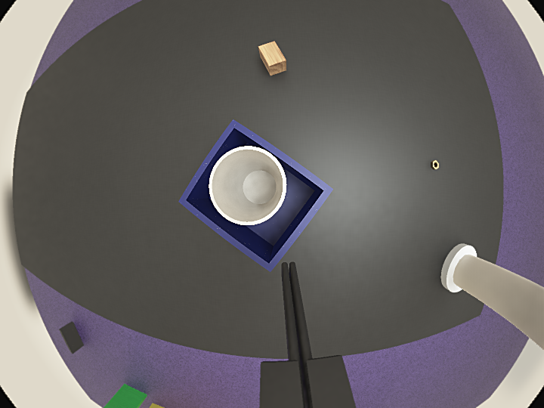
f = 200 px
the nut at (432, 165) L/R of the gripper ... right
in-hand camera vertical offset from the gripper axis to the block at (273, 58) ... 196 mm up
the block at (273, 58) left/right from fingers ... 7 mm left
in-plane offset from the tool axis to the cup at (247, 185) ... 41 mm left, 18 mm up
end effector to the cup at (247, 185) axial ... 154 mm
offset to the point at (408, 71), gripper frame ... 225 mm right, 218 mm up, 192 mm forward
